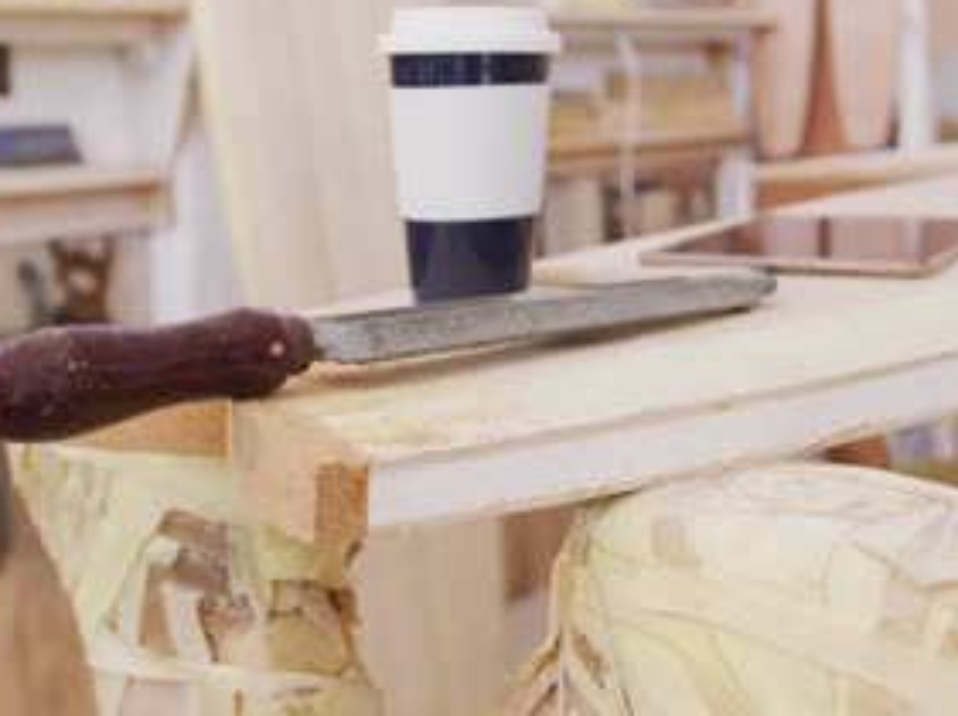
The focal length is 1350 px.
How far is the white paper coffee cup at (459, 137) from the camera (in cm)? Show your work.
Edges: (466, 6), (496, 295)
Actual span ~ 18.0 cm
Apparent span = sqrt((496 - 466)**2 + (295 - 6)**2) = 291 px
Depth = focal length * actual span / apparent span = 1350 * 18.0 / 291 = 83.5 cm
